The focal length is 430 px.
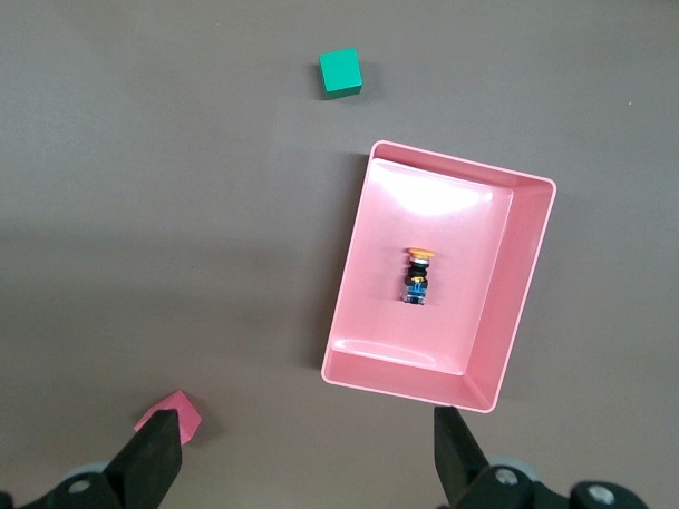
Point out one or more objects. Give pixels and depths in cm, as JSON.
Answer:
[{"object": "bin", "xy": [516, 276], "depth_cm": 59.7}]

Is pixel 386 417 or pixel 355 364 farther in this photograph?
pixel 386 417

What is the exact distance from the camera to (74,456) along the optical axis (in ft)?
2.23

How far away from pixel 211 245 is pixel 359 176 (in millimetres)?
242

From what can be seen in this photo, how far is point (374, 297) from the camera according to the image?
65.7 centimetres

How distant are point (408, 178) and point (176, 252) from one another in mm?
360

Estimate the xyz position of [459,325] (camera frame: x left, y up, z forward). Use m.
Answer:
(-0.186, -0.110, 0.667)

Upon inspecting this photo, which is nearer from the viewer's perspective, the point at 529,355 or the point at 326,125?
the point at 326,125

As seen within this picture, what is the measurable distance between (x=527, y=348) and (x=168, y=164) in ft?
2.01

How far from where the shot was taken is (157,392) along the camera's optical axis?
2.196 feet

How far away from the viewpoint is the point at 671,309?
672mm

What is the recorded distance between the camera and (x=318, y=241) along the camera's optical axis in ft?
2.11

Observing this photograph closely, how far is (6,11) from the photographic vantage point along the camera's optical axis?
585 mm

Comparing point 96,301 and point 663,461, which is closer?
point 96,301

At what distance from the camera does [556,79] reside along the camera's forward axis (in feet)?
2.03

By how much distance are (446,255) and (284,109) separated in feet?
1.05

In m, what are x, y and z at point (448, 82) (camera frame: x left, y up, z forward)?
(-0.156, 0.245, 0.615)

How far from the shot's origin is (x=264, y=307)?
655 mm
